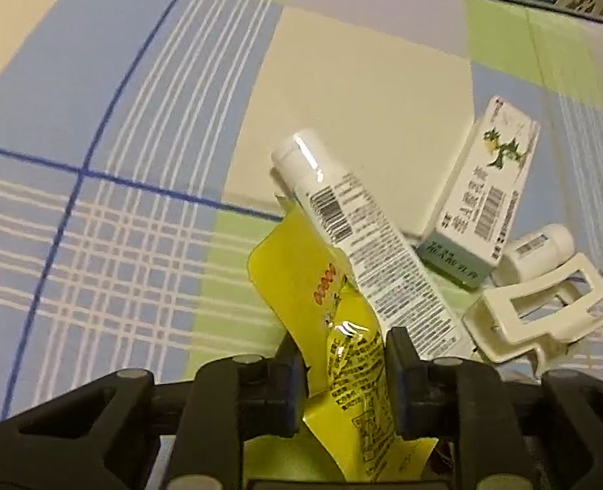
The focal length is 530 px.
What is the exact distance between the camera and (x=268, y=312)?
0.240 meters

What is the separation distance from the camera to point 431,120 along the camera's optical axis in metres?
0.328

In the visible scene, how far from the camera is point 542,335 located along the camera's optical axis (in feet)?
0.796

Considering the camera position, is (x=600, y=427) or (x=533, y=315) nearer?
(x=600, y=427)

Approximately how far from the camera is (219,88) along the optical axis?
296 mm

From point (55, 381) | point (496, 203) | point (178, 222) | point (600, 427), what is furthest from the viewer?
point (496, 203)

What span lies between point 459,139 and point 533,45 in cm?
17.2

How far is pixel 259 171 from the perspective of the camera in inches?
10.84

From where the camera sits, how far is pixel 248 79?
0.304 m

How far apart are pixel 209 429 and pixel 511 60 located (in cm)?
40.2

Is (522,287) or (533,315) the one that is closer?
(522,287)

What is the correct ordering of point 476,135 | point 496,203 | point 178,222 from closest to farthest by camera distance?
1. point 178,222
2. point 496,203
3. point 476,135

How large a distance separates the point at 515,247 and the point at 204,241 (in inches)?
6.39

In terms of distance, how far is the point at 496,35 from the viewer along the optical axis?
0.401m

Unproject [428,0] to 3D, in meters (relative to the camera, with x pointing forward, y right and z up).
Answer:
(0.398, 0.103, 0.203)

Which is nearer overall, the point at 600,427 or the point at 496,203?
the point at 600,427

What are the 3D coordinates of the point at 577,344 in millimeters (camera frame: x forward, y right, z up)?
(273, 157, -60)

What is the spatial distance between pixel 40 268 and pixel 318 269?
0.144m

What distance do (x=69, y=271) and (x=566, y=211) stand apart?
0.976ft

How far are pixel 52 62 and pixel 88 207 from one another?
0.103 metres

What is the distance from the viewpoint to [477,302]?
252mm

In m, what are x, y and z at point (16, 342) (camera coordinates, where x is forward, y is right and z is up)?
(0.202, -0.122, -0.043)

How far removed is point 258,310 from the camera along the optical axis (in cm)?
24.0
